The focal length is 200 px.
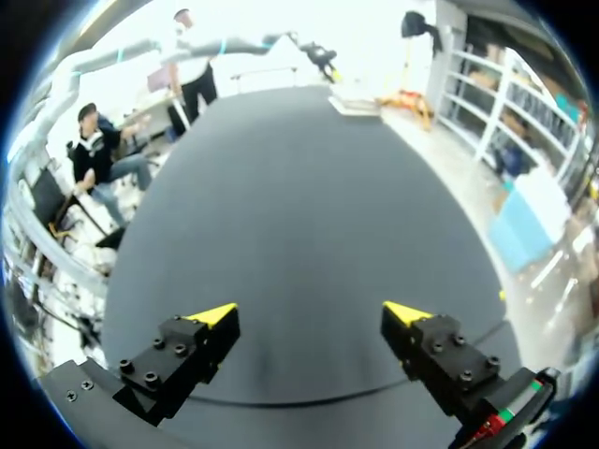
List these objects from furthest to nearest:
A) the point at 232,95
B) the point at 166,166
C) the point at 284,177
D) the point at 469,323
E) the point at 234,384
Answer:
1. the point at 232,95
2. the point at 166,166
3. the point at 284,177
4. the point at 469,323
5. the point at 234,384

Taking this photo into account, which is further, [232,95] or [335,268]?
[232,95]

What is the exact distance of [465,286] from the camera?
22.3 cm

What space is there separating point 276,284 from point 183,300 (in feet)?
0.43

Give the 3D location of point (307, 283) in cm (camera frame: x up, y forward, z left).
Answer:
(-6.2, 23.7, 0.2)

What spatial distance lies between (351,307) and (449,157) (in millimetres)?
2597

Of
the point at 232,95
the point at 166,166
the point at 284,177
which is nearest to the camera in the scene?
the point at 284,177

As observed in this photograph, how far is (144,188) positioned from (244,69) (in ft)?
6.39

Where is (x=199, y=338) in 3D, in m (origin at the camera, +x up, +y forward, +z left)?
(-0.046, 0.068, 0.048)

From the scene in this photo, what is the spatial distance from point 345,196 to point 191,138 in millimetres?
534

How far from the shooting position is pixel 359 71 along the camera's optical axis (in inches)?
81.07

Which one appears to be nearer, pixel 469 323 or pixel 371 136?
pixel 469 323

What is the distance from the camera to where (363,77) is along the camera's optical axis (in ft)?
7.00

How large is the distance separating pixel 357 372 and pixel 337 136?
0.49 m

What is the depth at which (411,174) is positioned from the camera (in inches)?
14.67

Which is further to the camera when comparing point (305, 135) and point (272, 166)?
point (305, 135)

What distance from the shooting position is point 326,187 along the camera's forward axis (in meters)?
0.34

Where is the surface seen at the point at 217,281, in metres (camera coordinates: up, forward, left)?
(-0.063, 0.237, 0.121)

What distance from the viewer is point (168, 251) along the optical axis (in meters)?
0.26

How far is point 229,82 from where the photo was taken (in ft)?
6.44

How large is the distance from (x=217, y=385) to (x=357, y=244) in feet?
0.85

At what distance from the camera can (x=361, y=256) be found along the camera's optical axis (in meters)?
0.26

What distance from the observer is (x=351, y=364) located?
0.18 metres
